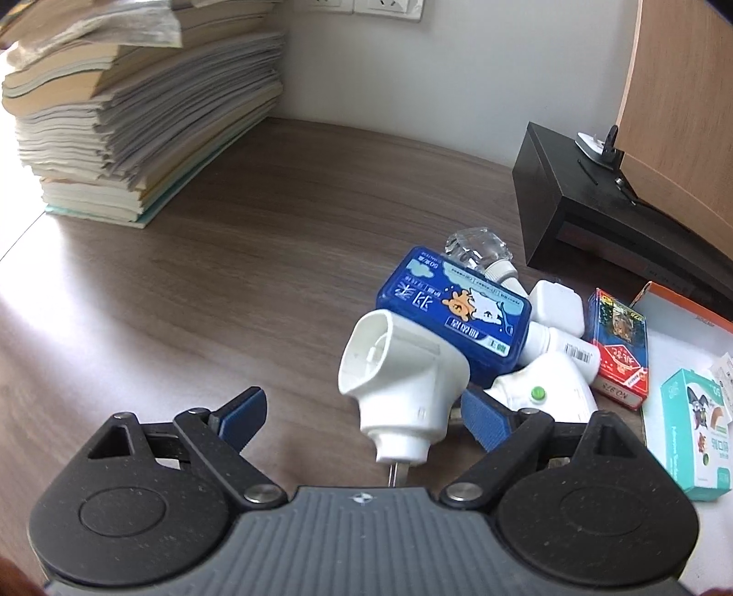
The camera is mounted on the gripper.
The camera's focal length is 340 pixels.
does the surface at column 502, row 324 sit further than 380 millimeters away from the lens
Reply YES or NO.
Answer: NO
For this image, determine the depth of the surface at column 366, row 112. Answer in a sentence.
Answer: The range from the camera to the surface at column 366, row 112 is 40.9 centimeters.
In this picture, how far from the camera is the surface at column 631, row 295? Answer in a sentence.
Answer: From where the picture was taken, the surface at column 631, row 295 is about 27.1 centimeters away.
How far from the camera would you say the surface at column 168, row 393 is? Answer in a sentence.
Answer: Looking through the camera, the surface at column 168, row 393 is about 17.5 centimeters away.
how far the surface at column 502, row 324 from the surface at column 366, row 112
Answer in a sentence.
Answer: The Euclidean distance from the surface at column 502, row 324 to the surface at column 366, row 112 measures 36.5 centimeters.
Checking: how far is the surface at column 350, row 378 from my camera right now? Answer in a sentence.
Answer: The surface at column 350, row 378 lies at roughly 16.3 centimeters from the camera.
